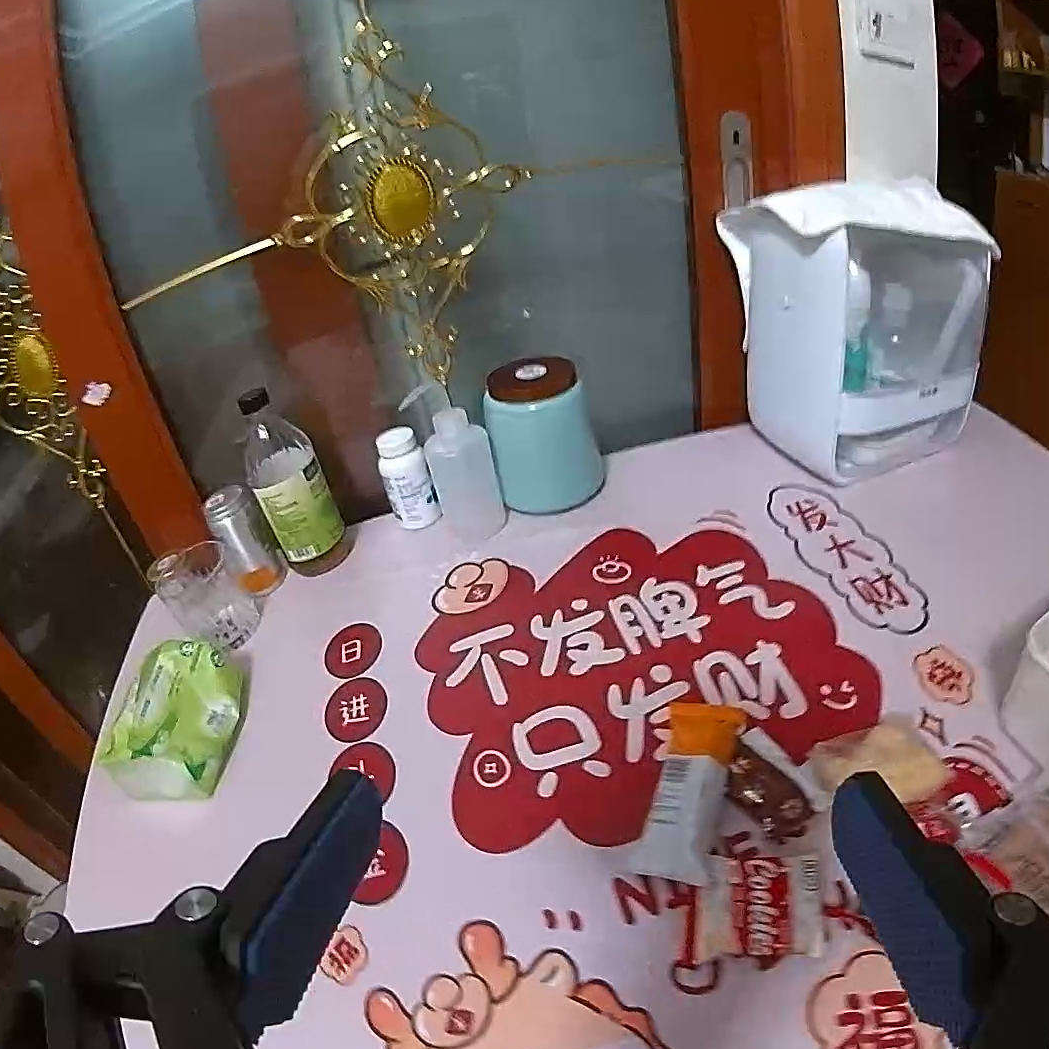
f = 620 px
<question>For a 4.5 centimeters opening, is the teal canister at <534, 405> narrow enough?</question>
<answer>Nope.</answer>
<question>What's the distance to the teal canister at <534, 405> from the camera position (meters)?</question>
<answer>About 0.532 meters.</answer>
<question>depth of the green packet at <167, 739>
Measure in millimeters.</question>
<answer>About 395 millimeters.</answer>
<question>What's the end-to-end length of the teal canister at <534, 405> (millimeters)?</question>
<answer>About 155 millimeters.</answer>
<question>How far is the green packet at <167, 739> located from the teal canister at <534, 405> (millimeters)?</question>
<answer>About 428 millimeters.</answer>
